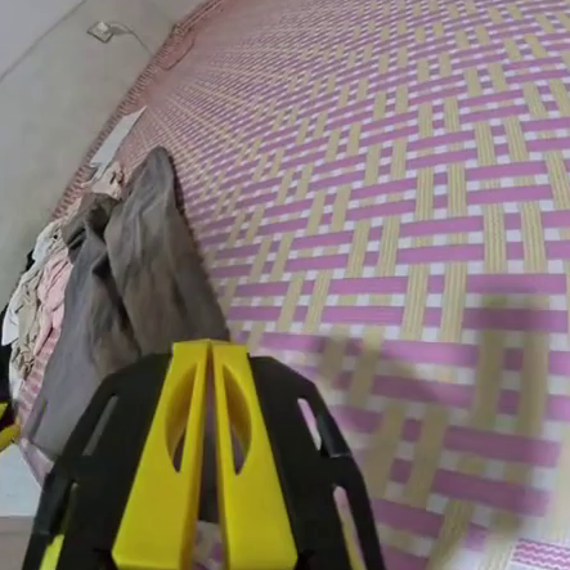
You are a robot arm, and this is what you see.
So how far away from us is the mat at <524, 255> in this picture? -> ~22.5 cm.
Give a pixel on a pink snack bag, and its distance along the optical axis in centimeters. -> Not in this picture.
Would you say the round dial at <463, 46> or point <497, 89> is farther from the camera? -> Not in the image.
